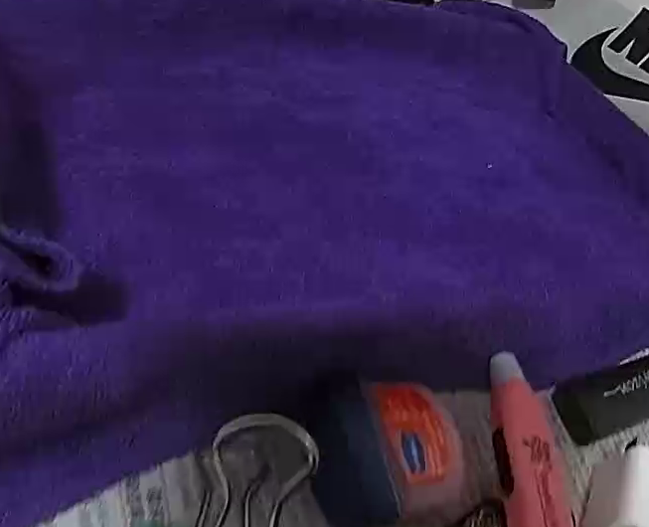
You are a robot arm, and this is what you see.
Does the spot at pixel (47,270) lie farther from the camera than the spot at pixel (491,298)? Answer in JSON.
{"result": false}

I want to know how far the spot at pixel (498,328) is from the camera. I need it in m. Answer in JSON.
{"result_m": 0.16}

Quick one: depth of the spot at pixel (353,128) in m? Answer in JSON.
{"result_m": 0.26}

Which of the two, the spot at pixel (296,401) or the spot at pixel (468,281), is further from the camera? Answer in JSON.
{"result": "spot at pixel (468,281)"}

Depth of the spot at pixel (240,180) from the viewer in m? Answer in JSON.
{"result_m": 0.21}

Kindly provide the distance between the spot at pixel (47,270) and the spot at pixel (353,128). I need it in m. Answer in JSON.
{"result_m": 0.16}

